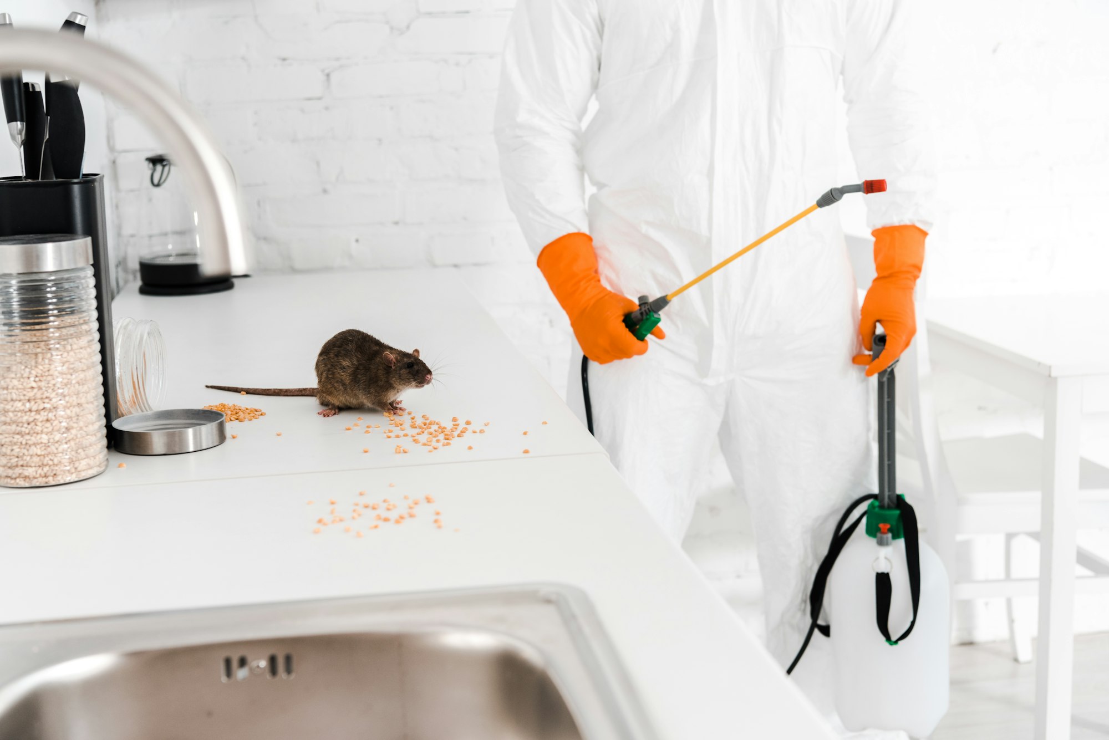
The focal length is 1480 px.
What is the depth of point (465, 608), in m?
1.349
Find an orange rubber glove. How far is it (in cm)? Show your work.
Position in the image: (891, 294)
Opposite edges: (877, 372), (904, 226)
Size in pixels = √((904 − 877)² + (372 − 226)²) = 148 px
Real size ≈ 22.9 cm
Depth = focal length × real size ÷ size in pixels = 1480 × 22.9 ÷ 148 = 229.0 cm
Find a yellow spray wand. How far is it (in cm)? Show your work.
Position in the image: (655, 306)
Opposite edges: (626, 326), (881, 179)
Size in pixels = √((881 − 626)² + (326 − 179)²) = 294 px
Real size ≈ 42.3 cm
Depth = focal length × real size ÷ size in pixels = 1480 × 42.3 ÷ 294 = 212.9 cm
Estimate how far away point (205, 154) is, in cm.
117.3
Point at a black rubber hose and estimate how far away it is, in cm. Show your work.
Position in the image: (586, 393)
Opposite edges: (582, 355), (590, 433)
Size in pixels = √((590 − 582)² + (433 − 355)²) = 78 px
Real size ≈ 12.4 cm
Depth = focal length × real size ÷ size in pixels = 1480 × 12.4 ÷ 78 = 235.3 cm
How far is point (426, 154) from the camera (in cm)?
279.0
